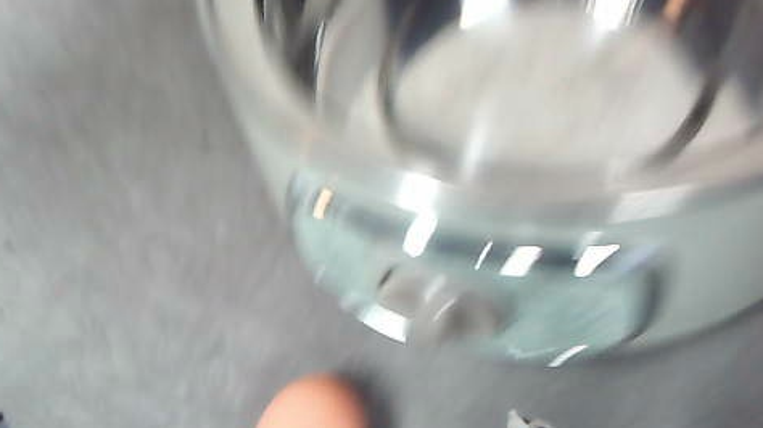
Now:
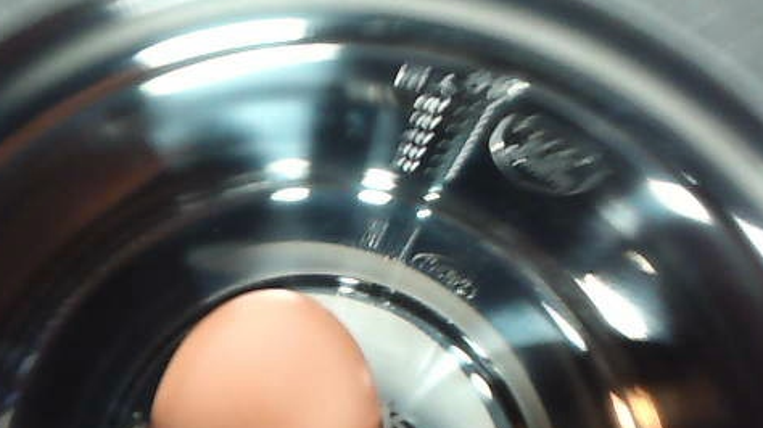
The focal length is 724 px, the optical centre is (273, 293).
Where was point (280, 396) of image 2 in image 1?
out of view
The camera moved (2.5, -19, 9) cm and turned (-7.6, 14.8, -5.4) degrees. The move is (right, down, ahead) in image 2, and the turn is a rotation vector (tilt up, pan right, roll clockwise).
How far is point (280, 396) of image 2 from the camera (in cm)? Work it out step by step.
In image 1: out of view, so can't triangulate
Depth ~ 11.4 cm
